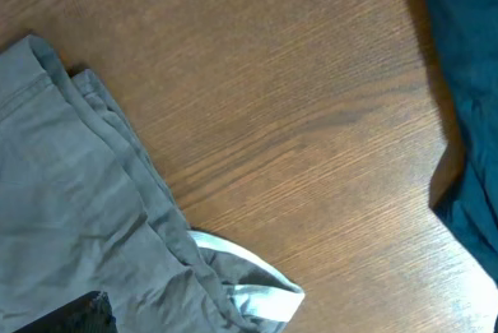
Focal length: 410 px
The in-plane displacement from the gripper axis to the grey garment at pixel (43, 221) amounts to 0.212 meters left and 0.108 meters down.
